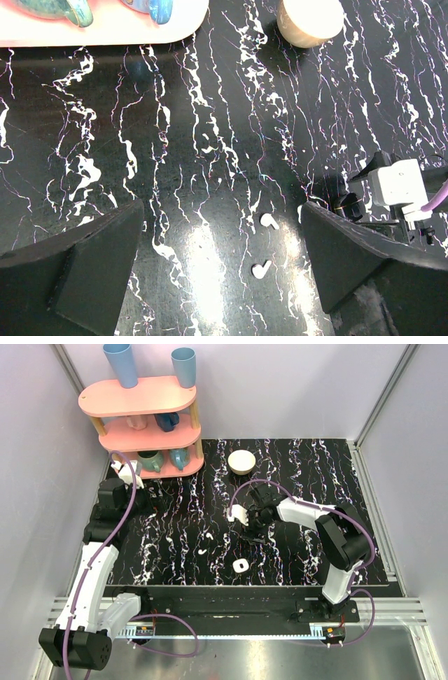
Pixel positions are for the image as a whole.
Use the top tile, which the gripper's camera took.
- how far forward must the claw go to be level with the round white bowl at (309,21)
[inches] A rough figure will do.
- approx. 15 inches
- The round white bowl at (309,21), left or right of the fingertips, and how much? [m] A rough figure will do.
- right by 0.14 meters
